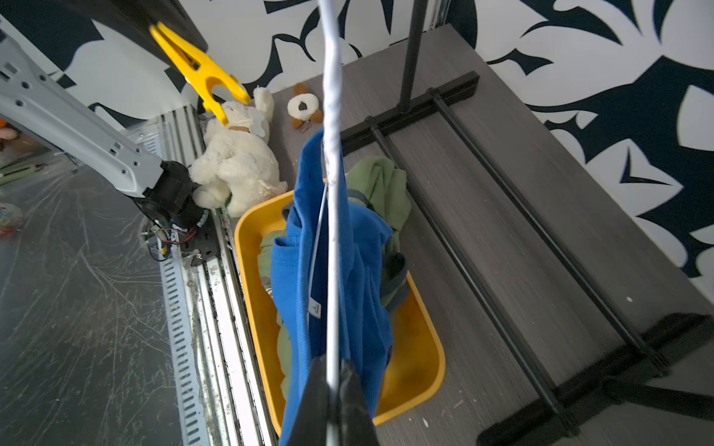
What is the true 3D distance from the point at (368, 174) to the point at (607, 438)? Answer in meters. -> Around 0.480 m.
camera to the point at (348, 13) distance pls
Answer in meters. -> It's roughly 0.646 m from the lens.
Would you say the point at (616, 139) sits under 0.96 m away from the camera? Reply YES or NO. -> YES
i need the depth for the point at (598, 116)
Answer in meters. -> Approximately 0.505 m.
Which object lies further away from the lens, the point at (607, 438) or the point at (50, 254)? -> It would be the point at (50, 254).
